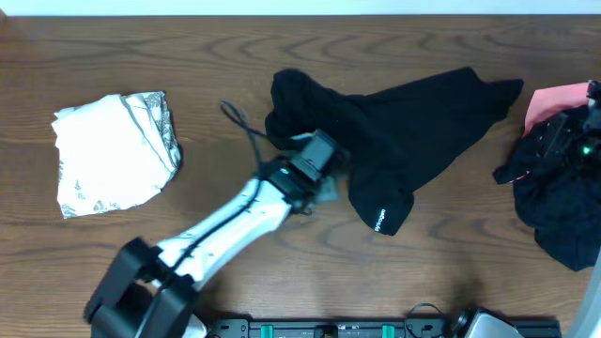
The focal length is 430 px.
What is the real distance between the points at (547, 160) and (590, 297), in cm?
22.7
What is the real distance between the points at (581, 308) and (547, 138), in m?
0.250
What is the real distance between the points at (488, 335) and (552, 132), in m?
0.303
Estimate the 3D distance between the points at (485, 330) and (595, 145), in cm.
30.2
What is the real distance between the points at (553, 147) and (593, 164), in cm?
6.7
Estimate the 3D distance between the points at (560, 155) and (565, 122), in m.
0.047
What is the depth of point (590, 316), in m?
0.411
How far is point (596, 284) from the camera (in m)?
0.426
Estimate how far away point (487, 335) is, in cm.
62.5
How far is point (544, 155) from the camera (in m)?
0.595
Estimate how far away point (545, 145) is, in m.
0.594
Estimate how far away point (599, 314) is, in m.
0.400
